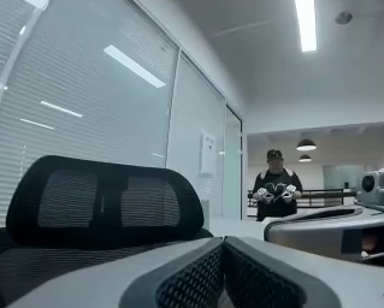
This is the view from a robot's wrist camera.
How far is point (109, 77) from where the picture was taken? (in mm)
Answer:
968 mm
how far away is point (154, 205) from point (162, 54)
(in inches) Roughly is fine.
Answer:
53 in
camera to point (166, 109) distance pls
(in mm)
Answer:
1380 mm
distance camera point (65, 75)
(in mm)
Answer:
760 mm
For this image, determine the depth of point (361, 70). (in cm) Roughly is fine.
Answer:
208 cm
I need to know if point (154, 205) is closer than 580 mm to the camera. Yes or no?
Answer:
yes
